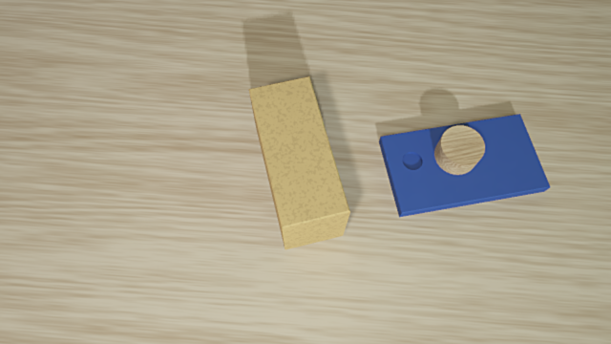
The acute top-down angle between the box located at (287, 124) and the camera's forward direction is 15°.
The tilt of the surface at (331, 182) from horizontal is 0°.
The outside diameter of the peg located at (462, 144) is 1 inch.
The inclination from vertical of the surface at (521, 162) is 90°.
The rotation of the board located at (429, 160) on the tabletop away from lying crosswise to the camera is 10°.
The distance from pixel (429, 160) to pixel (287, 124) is 4 inches.
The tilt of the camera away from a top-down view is 23°.
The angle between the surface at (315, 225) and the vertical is 0°.
